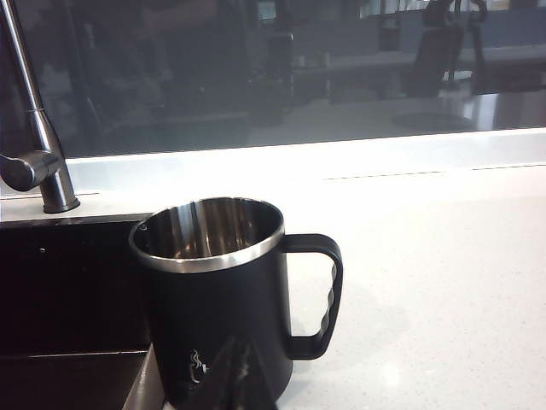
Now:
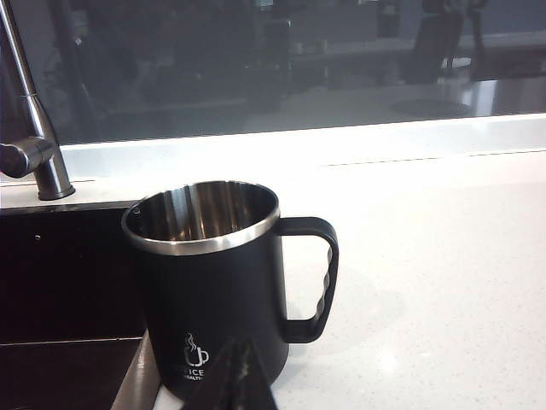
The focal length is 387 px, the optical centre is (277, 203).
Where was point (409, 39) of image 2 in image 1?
[411, 53]
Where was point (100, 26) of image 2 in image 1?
[107, 42]
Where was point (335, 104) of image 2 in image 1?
[338, 119]
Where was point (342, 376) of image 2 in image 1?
[346, 393]
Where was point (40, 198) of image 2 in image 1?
[45, 211]
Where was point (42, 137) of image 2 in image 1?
[48, 151]
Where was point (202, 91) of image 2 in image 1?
[207, 106]
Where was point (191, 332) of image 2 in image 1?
[197, 349]
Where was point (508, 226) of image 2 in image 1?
[511, 241]
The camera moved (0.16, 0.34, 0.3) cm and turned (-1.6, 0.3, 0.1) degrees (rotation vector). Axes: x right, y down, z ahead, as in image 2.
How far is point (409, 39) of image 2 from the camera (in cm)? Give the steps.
In image 1: (411, 53)
Lens distortion: small
With the camera's turn undone = (411, 53) rotated by (1.6, -0.3, -0.1) degrees = (410, 40)
Parallax in x = 410 - 409 = 1 px, too small to triangulate
Depth by eye ≈ 55.8 cm
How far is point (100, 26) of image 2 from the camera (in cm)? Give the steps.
In image 1: (107, 42)
Lens distortion: small
With the camera's turn undone = (107, 42) rotated by (1.6, -0.3, -0.1) degrees = (102, 29)
Parallax in y = 29 - 26 = 3 px, too small to triangulate
Depth by eye ≈ 54.7 cm
